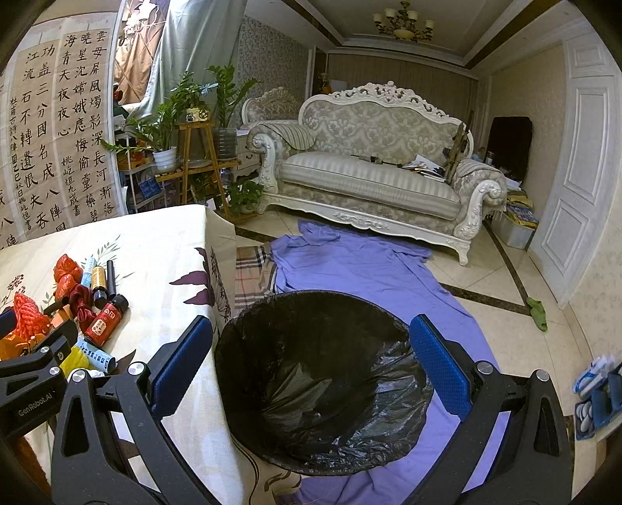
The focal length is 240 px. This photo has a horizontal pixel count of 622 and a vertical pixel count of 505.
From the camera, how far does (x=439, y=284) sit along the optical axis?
1.25 metres

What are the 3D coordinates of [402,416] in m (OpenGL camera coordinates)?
(0.104, -0.189, -0.212)

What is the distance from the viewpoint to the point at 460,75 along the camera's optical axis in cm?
319.7

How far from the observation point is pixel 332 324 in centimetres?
37.5

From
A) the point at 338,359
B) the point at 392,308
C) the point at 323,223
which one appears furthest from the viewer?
the point at 323,223

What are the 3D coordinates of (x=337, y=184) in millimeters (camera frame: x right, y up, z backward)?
(169, 436, -1535)

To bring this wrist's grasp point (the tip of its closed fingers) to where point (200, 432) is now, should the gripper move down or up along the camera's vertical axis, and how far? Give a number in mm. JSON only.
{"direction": "down", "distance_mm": 100}

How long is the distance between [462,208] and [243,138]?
178.1 centimetres

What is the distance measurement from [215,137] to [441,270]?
1661 millimetres

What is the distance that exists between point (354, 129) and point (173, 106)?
1479 mm

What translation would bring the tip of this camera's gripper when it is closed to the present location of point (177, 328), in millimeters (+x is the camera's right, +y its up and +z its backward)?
(-136, -41, -76)

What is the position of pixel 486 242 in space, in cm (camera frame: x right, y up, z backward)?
(164.0, 8.3, -182.2)

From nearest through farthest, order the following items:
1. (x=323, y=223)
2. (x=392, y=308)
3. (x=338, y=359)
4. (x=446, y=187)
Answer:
(x=338, y=359) < (x=392, y=308) < (x=446, y=187) < (x=323, y=223)

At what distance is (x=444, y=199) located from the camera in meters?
1.32

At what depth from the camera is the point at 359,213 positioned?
1599mm

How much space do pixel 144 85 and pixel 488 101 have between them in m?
5.43

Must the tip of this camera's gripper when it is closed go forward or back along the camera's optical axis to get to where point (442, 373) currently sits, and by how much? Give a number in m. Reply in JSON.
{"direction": "back", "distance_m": 0.055}

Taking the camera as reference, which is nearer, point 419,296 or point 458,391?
point 458,391

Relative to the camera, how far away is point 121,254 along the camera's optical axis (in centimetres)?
29.5

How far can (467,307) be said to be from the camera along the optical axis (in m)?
1.11

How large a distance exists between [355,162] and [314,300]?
1.40 meters

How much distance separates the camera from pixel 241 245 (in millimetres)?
1482

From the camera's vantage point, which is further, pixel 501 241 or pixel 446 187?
pixel 501 241

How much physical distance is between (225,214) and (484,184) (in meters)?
1.75

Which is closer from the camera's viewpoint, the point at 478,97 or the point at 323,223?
the point at 323,223

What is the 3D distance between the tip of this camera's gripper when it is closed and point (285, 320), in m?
0.25

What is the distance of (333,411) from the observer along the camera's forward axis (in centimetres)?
31.6
